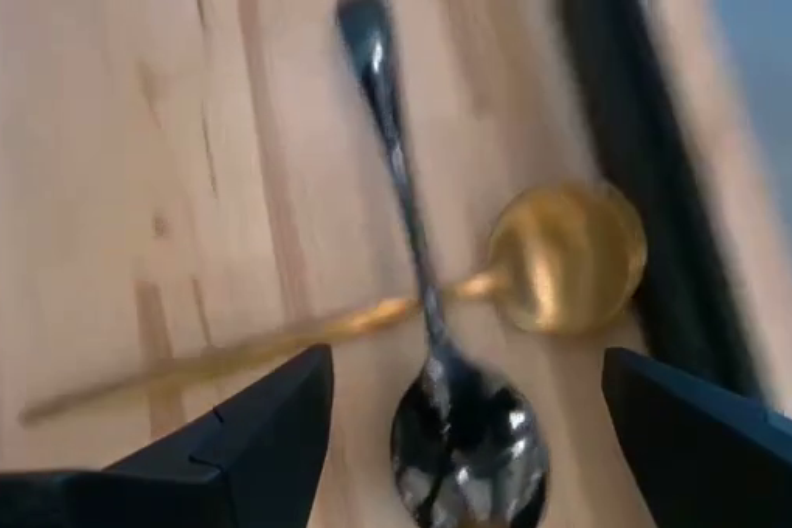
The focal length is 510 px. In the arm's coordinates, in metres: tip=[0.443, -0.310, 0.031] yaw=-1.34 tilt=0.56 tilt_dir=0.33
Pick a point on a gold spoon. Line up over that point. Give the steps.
Gold spoon: at (564, 266)
Where the gripper would land: (480, 368)
Gap right in the image ≈ 0.020 m
Gap up in the image ≈ 0.025 m
Image right, in the arm's axes = (cos(yaw), sin(yaw)) = (cos(-1.34), sin(-1.34)) = (0.229, -0.973)
Image up, in the arm's axes = (-sin(yaw), cos(yaw)) = (0.973, 0.229)
Move = gap right × image right + gap up × image up = 0.020 × (0.229, -0.973) + 0.025 × (0.973, 0.229) = (0.029, -0.014) m
New position = tip + move = (0.443, -0.310) + (0.029, -0.014) = (0.472, -0.324) m
Distance to move = √(0.029² + (-0.014)²) = 0.032 m
Already lined up (within 0.02 m)? 0.032 ≥ 0.02, so no
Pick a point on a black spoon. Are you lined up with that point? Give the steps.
Black spoon: at (465, 443)
Where the gripper would land: (480, 368)
Gap right in the image ≈ -0.004 m
Gap up in the image ≈ -0.018 m
Image right, in the arm's axes = (cos(yaw), sin(yaw)) = (cos(-1.34), sin(-1.34)) = (0.229, -0.973)
Image up, in the arm's axes = (-sin(yaw), cos(yaw)) = (0.973, 0.229)
Move = gap right × image right + gap up × image up = -0.004 × (0.229, -0.973) + (-0.018) × (0.973, 0.229) = (-0.018, 0.000) m
New position = tip + move = (0.443, -0.310) + (-0.018, 0.000) = (0.425, -0.310) m
Distance to move = √((-0.018)² + 0.000²) = 0.018 m
Lined up (within 0.02 m)? 0.018 < 0.02, so yes
